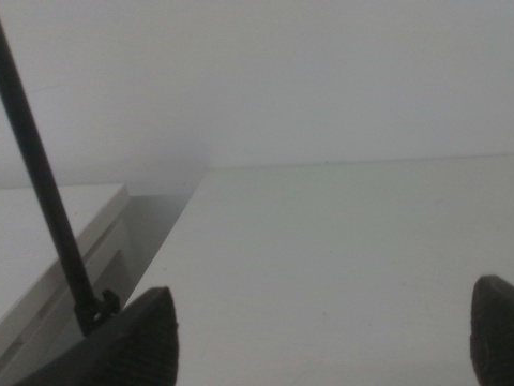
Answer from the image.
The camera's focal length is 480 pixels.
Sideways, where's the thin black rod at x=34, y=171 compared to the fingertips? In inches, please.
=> left: 9 inches
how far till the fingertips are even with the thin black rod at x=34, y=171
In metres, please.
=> approx. 0.29 metres
